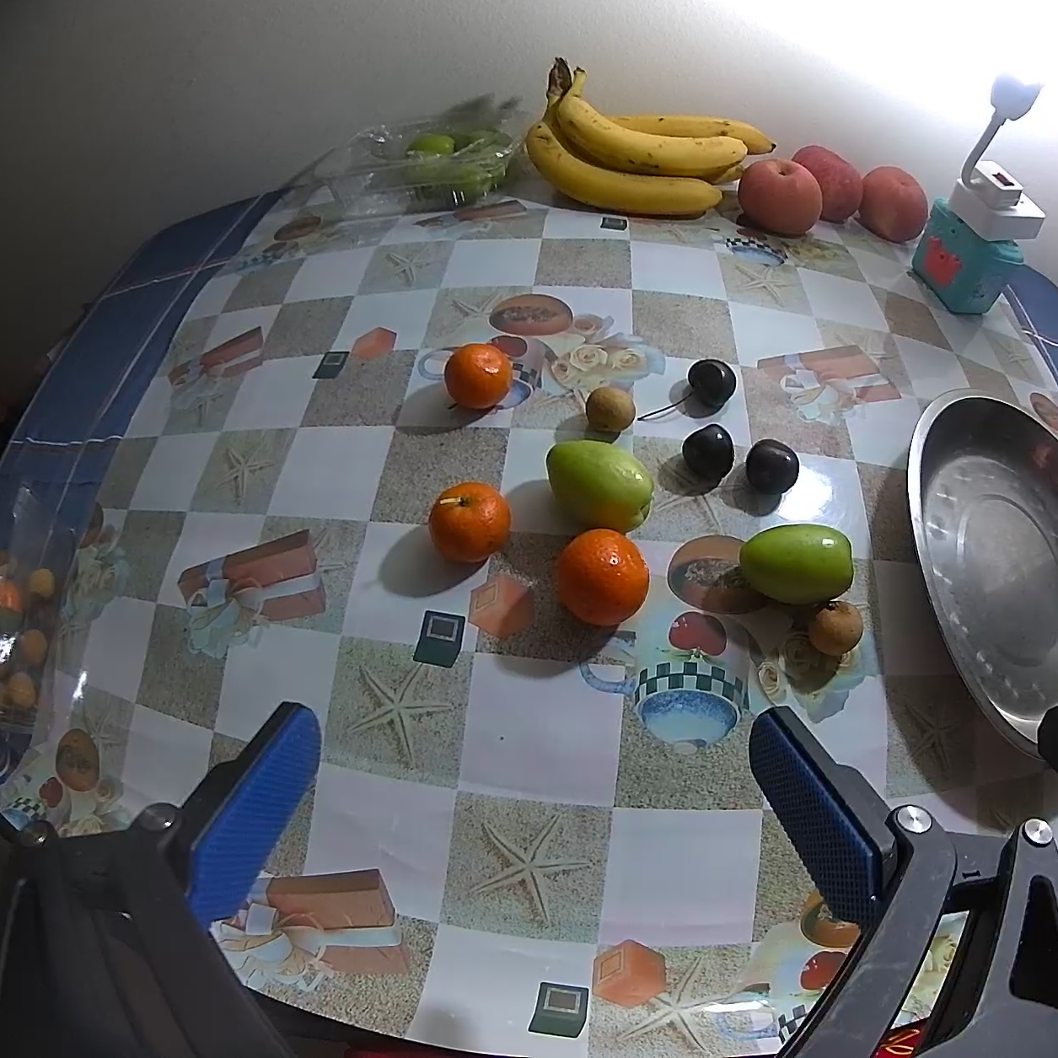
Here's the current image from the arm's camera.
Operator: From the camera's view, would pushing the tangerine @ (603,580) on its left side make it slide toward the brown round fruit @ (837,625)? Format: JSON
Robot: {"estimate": "yes"}
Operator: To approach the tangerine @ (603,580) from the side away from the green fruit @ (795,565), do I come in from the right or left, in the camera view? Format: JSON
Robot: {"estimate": "left"}
